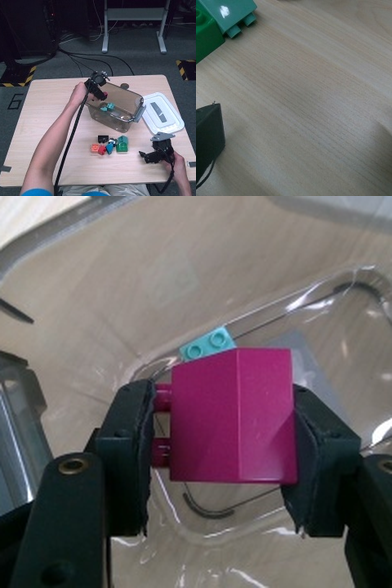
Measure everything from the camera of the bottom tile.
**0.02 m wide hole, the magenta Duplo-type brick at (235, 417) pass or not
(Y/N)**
N

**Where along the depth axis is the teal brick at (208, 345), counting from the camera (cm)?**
Close to 21.7 cm.

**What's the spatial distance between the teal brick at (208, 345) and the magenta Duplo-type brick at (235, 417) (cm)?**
Estimated: 13.2 cm.

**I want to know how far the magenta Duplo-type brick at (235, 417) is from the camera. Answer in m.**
Roughly 0.090 m.

